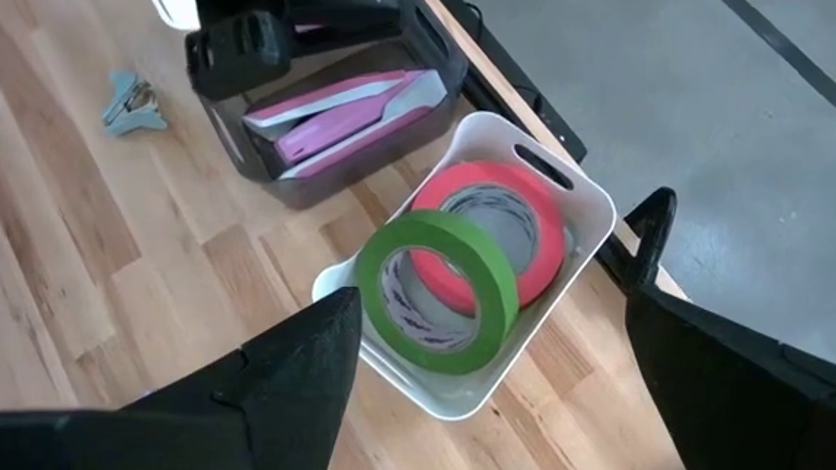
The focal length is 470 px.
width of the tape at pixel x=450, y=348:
11.7 cm
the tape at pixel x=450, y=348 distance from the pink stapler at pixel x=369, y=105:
22.0 cm
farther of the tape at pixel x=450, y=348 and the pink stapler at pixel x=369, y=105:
the pink stapler
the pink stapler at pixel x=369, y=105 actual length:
15.4 cm
